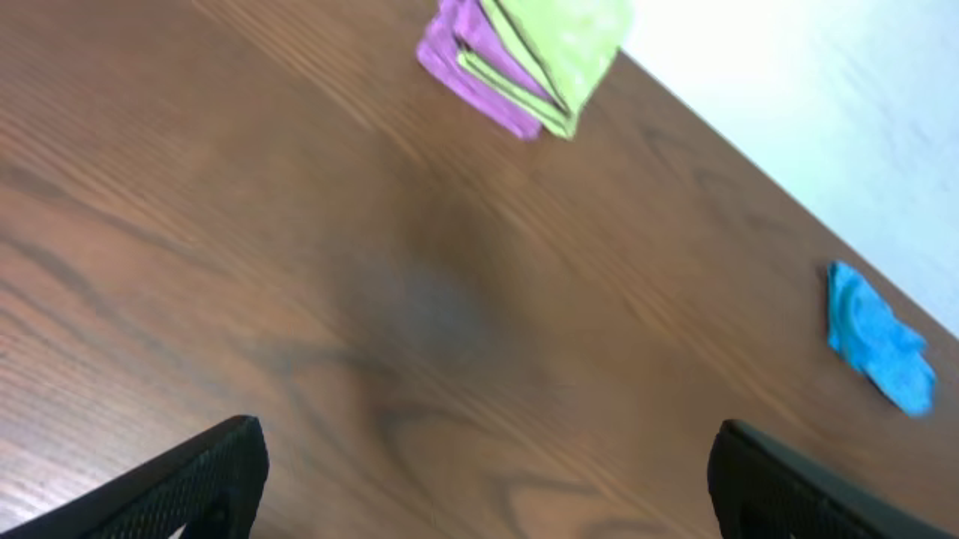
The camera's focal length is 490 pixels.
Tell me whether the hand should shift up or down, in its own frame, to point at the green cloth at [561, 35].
The gripper should go up.
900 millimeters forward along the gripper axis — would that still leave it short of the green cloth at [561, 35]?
No
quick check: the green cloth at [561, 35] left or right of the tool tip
That's right.
